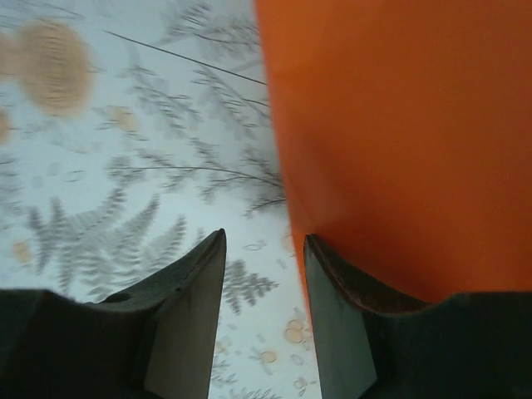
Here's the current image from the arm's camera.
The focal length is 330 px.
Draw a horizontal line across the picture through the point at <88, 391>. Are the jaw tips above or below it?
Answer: above
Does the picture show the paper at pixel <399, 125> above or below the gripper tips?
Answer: above
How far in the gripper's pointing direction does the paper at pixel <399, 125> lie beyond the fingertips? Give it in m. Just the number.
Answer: 0.029
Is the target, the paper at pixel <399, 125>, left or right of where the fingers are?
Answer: right
